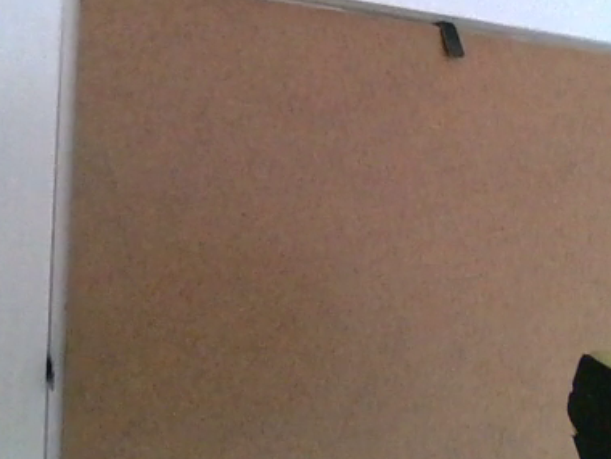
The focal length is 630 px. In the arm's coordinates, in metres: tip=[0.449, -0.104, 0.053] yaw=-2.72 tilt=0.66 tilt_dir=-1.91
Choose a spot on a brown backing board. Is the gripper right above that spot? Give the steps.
Brown backing board: pixel (357, 247)
Spot straight below the gripper: (196, 345)
Error right in the image ≈ 0.034 m
Error up in the image ≈ 0.015 m
Image right, in the arm's axes = (cos(yaw), sin(yaw)) = (cos(-2.72), sin(-2.72)) = (-0.912, -0.409)
Image up, in the arm's axes = (-sin(yaw), cos(yaw)) = (0.409, -0.912)
Move = error right * image right + error up * image up = 0.034 * (-0.912, -0.409) + 0.015 * (0.409, -0.912) = (-0.025, -0.028) m
New position = tip + move = (0.449, -0.104) + (-0.025, -0.028) = (0.424, -0.132) m
Length of the move = sqrt((-0.025)^2 + (-0.028)^2) = 0.038 m
Lined up (within 0.02 m)? 0.038 >= 0.02, so no
